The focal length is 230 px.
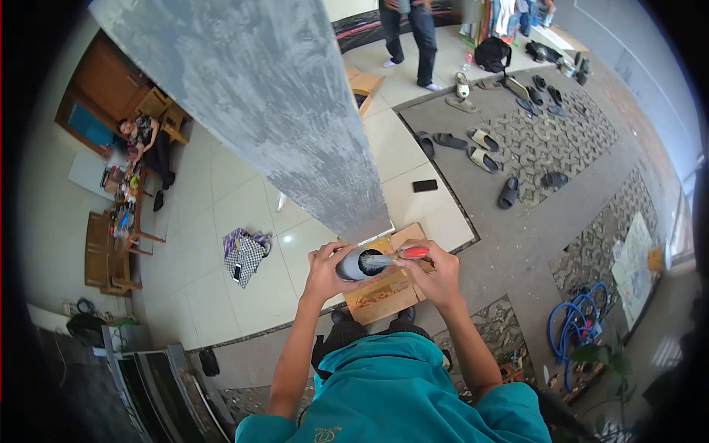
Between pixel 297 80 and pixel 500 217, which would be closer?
pixel 297 80

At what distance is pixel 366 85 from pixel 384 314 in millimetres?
1652

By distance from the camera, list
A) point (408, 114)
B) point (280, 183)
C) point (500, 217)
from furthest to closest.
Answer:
1. point (408, 114)
2. point (500, 217)
3. point (280, 183)

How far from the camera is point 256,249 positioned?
1.477 meters

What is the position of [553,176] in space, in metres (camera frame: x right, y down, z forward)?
(1.422, -0.324, 1.247)

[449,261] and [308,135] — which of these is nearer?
[449,261]

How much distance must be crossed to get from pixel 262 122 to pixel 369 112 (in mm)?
1451

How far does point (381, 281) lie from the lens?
1.283 m

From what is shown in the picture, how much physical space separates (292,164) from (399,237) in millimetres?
896

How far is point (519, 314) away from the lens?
3.653 feet

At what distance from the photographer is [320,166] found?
53.7 centimetres

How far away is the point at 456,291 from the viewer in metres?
0.317

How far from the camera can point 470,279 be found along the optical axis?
1285mm

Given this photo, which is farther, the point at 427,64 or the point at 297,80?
the point at 427,64

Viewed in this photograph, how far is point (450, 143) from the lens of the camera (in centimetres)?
147.2

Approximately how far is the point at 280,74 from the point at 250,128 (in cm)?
11.7

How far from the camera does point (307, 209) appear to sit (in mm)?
698

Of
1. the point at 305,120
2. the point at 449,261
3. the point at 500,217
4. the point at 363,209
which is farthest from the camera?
the point at 500,217

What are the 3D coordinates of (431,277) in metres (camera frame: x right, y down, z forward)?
(0.101, 0.087, 0.324)

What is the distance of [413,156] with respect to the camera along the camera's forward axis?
1454mm

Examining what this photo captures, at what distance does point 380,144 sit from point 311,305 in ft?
4.349

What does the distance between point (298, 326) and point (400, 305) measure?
3.126 feet

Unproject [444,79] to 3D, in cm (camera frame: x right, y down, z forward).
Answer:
(66.2, -116.1, 153.2)
